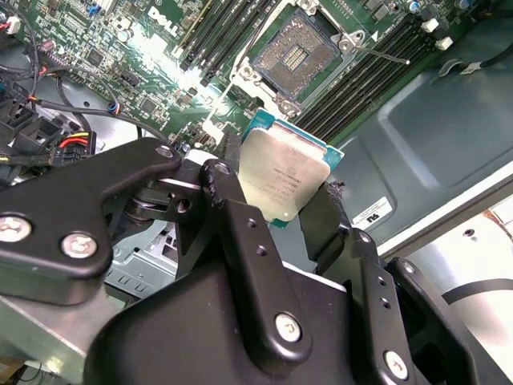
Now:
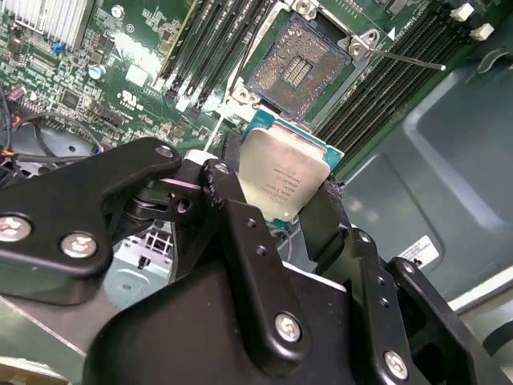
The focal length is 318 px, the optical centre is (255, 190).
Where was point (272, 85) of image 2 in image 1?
[272, 66]
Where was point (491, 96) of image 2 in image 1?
[446, 94]
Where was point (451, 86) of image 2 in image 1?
[418, 85]
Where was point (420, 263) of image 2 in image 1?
[378, 217]
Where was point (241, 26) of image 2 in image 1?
[253, 12]
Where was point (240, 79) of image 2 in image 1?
[246, 58]
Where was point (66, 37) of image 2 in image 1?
[102, 2]
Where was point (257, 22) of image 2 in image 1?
[267, 11]
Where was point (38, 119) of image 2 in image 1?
[62, 71]
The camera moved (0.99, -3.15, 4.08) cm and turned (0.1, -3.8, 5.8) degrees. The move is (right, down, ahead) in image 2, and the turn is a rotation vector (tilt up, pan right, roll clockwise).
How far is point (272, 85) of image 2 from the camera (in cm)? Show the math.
Match in image 1: (272, 66)
Lens distortion: small
Corrected for the turn = (272, 66) rotated by (-0.1, 3.8, -5.8) degrees = (281, 64)
Parallax in y = 64 - 85 = -21 px
Pixels from centre = 64 - 190 = -126 px
Depth = (focal length · move down - pixels from centre · move ahead) / parallax = (318 · (-3.15) - (-126) · 4.08) / (-21) = (-1001.7 - (-514.08)) / (-21) = -487.62 / (-21) = 23.2 cm
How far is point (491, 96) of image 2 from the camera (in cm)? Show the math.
Match in image 1: (446, 94)
Lens distortion: small
Corrected for the turn = (446, 94) rotated by (-0.1, 3.8, -5.8) degrees = (464, 70)
Parallax in x = 464 - 491 = -27 px
Pixels from centre = 464 - 255 = 209 px
Depth = (focal length · move right - pixels from centre · move ahead) / parallax = (318 · 0.99 - 209 · 4.08) / (-27) = (314.82 - 852.72) / (-27) = -537.9 / (-27) = 19.9 cm
